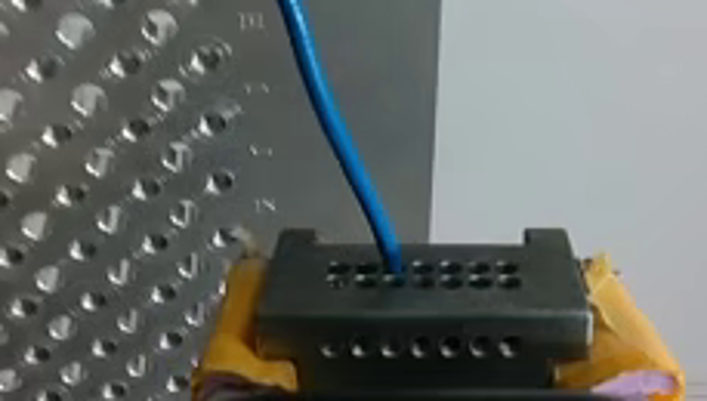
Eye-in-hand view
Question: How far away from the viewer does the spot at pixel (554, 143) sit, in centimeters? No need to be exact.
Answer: 110

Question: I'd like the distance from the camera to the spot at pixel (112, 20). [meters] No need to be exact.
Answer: 0.23

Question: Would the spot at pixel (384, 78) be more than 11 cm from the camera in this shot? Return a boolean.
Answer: true

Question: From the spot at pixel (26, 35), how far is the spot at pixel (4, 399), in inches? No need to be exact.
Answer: 5

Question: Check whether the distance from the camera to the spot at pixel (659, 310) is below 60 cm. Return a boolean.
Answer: false

